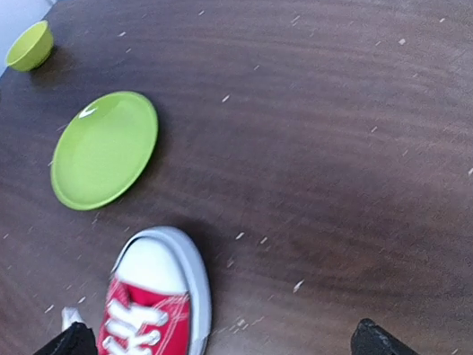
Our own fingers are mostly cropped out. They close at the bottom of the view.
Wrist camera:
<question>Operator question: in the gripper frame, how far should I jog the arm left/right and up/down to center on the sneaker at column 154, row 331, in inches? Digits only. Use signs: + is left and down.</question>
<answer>+2.0, +3.9</answer>
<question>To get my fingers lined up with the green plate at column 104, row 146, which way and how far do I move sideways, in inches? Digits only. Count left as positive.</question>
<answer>+5.4</answer>
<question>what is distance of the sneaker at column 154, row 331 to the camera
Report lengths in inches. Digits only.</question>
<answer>8.2</answer>
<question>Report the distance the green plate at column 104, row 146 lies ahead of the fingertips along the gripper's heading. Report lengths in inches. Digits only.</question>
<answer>10.5</answer>
